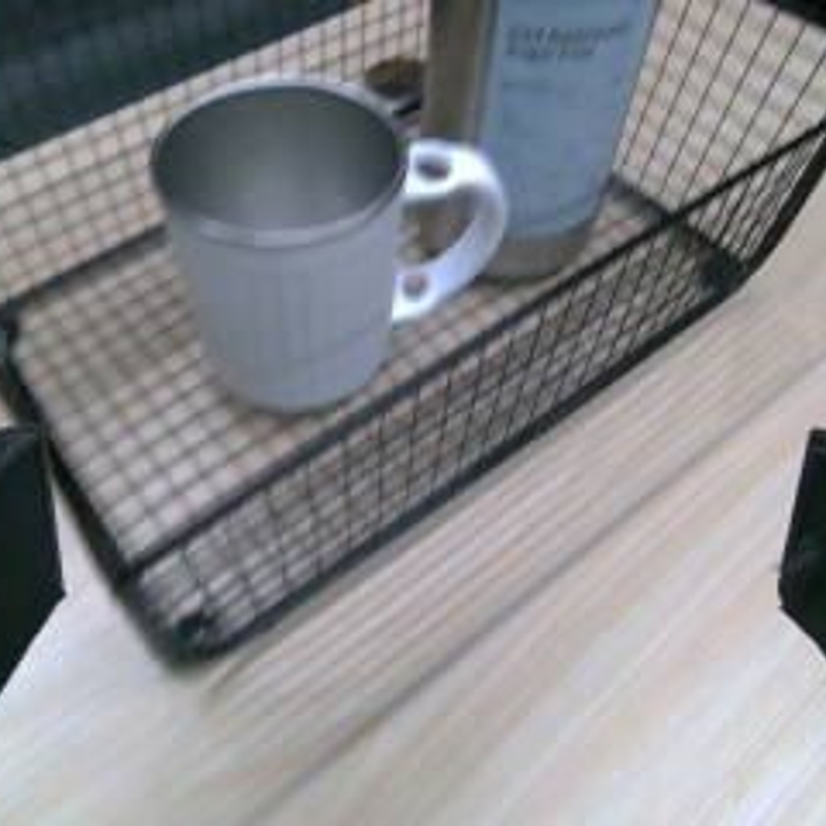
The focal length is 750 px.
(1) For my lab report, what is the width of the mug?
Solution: It measures about 0.115 m.
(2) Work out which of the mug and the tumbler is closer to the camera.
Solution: That would be the mug.
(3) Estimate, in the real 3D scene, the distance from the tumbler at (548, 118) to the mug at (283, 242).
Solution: Best guess: 0.122 m.
